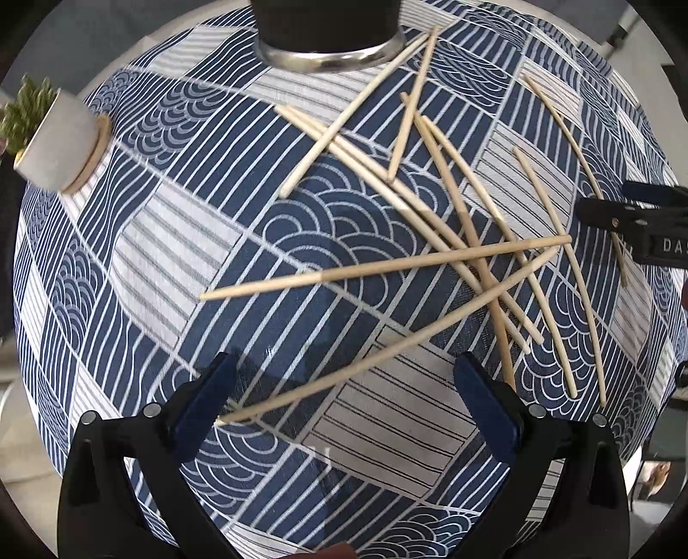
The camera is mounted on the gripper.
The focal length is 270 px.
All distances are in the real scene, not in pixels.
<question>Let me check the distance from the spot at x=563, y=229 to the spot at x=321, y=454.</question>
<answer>Around 18.4 cm.</answer>
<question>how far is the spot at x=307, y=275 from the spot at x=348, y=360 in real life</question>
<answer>Just about 4.1 cm.</answer>
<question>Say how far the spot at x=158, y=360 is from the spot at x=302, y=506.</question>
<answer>~10.9 cm</answer>
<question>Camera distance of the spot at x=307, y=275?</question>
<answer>I'd say 11.5 cm.</answer>
